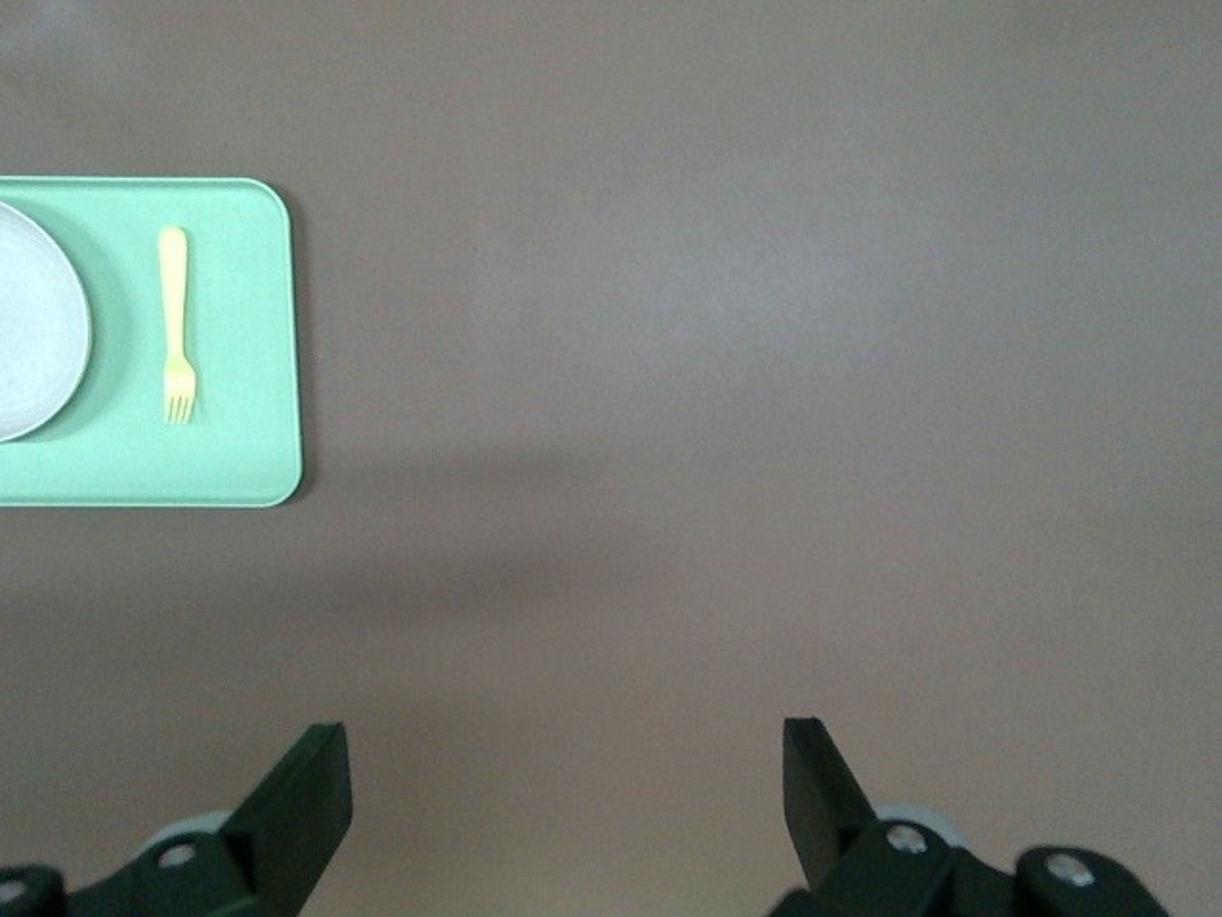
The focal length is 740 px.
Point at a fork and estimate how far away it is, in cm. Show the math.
Location: (176, 323)
Edge pixels: (174, 226), (181, 422)
Span in the image = √((181 - 174)² + (422 - 226)²) = 196 px
True span ≈ 15.9 cm
Depth = focal length × true span / span in the image = 740 × 15.9 / 196 = 60.0 cm
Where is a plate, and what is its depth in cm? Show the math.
Location: (29, 325)
Edge pixels: (45, 232), (45, 423)
Span in the image = 423 - 232 = 191 px
True span ≈ 15.4 cm
Depth = focal length × true span / span in the image = 740 × 15.4 / 191 = 59.7 cm
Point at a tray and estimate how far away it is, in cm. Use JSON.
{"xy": [239, 402], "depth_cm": 61.3}
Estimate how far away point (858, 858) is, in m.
0.10
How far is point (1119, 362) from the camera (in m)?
0.61
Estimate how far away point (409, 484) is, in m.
0.63
